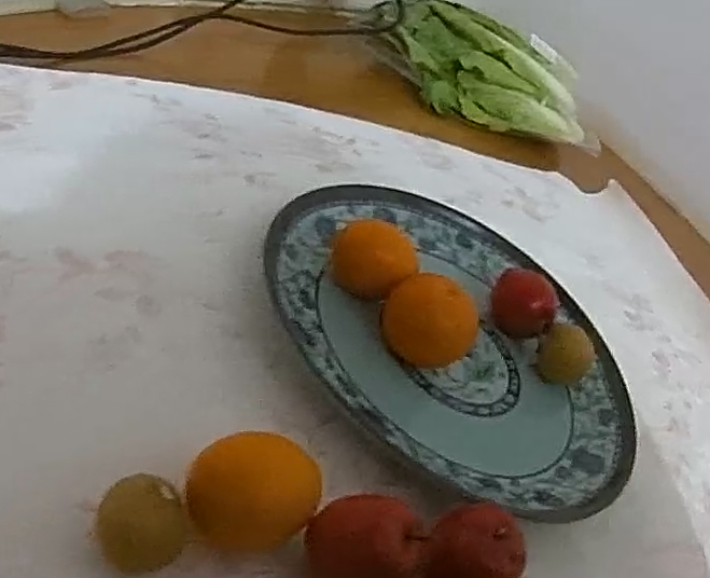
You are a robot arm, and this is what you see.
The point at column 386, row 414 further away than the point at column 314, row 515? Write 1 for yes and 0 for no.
1
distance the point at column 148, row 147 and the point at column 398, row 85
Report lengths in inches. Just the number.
11.4
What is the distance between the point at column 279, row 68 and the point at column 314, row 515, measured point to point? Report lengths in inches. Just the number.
14.8
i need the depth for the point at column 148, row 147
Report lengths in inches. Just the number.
12.1
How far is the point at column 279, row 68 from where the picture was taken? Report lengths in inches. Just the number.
18.4
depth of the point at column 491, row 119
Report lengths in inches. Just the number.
21.4
